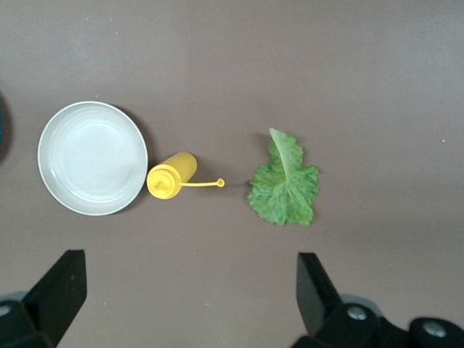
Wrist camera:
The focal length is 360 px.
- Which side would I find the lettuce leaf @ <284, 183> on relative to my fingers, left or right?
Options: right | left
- right
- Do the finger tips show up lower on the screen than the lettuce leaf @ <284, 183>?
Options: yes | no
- yes
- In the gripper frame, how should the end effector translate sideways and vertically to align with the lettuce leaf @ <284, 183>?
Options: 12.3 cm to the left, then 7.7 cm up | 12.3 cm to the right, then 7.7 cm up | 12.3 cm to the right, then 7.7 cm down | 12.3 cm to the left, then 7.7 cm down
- 12.3 cm to the right, then 7.7 cm down
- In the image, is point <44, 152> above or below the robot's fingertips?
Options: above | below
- above
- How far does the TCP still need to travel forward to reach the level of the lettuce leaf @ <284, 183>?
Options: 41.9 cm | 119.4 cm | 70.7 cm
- 41.9 cm
